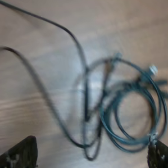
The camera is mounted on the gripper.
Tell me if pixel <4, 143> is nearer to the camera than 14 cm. no
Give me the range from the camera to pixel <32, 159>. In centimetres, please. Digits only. 9.1
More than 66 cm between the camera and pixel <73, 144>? no
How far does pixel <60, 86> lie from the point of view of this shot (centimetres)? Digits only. 31.5
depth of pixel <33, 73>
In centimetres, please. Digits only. 31.0
